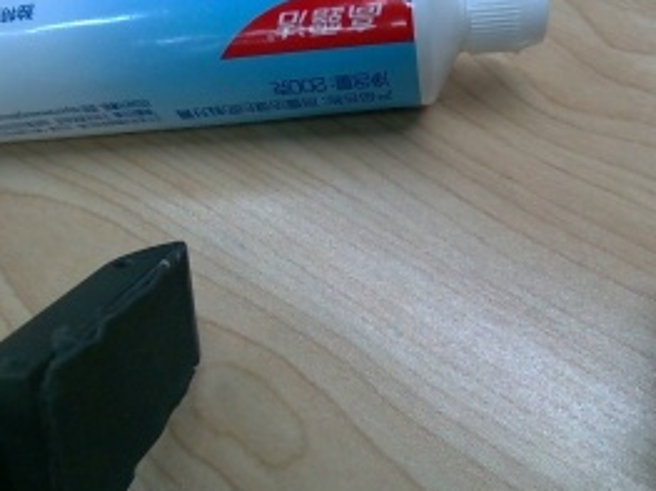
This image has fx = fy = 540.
(1) the depth at the tube at (163, 31)? (in mm) No need to be exact. Answer in a sentence.
Solution: Relative to the camera, the tube at (163, 31) sits at a depth of 110mm.
(2) the depth at point (609, 165)? (in mm) No need to be exact. Answer in a sentence.
Solution: Relative to the camera, point (609, 165) sits at a depth of 113mm.
(3) the depth at point (28, 203)? (in mm) No need to be exact. Answer in a sentence.
Solution: Relative to the camera, point (28, 203) sits at a depth of 135mm.
(4) the depth at point (78, 175)? (in mm) No need to be exact. Answer in a sentence.
Solution: Relative to the camera, point (78, 175) sits at a depth of 136mm.
